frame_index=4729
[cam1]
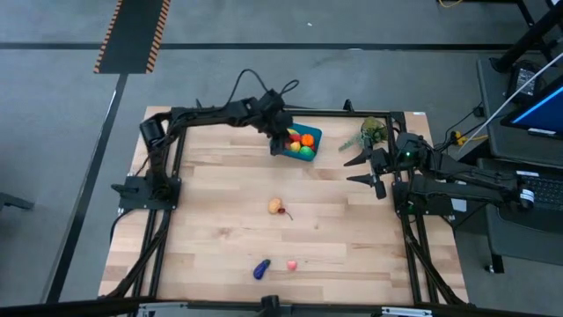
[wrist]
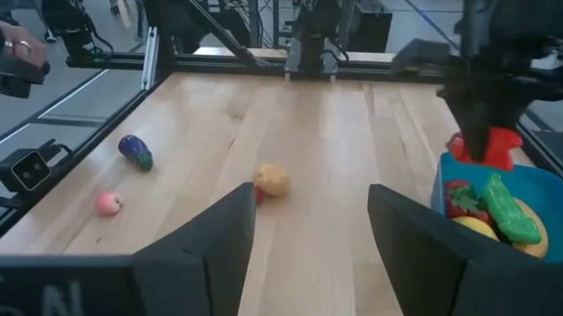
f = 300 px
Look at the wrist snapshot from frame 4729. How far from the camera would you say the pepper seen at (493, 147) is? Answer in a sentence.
That's 269 millimetres.
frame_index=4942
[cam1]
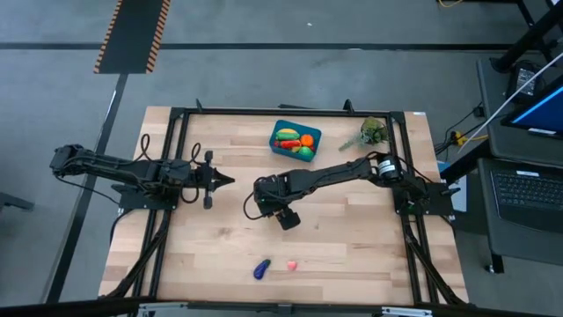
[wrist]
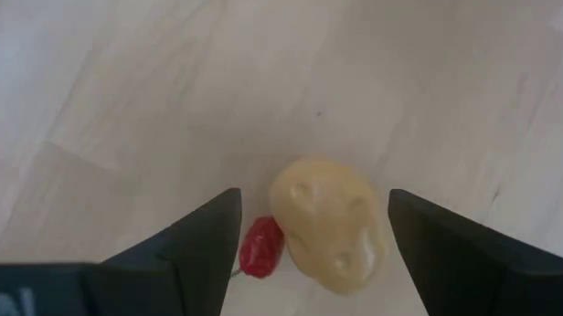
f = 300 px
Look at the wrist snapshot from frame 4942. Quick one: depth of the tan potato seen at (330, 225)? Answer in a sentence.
Its depth is about 113 millimetres.
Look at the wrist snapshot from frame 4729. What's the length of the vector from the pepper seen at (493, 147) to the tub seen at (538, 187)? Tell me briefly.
About 143 millimetres, straight-line.
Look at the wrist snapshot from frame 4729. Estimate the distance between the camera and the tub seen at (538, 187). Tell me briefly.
347 millimetres or so.
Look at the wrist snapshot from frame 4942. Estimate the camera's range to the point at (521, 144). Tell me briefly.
153 millimetres from the camera.
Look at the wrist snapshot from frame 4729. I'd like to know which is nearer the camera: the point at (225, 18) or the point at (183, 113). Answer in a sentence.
The point at (183, 113) is closer to the camera.
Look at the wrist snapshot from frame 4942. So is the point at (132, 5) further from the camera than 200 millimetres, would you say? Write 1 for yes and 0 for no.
0
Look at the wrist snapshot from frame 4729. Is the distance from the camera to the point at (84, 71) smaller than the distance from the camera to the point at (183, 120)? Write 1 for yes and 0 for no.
0
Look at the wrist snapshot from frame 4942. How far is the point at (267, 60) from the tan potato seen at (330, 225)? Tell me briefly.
About 80 millimetres apart.
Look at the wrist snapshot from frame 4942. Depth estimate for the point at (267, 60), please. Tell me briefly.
About 137 millimetres.
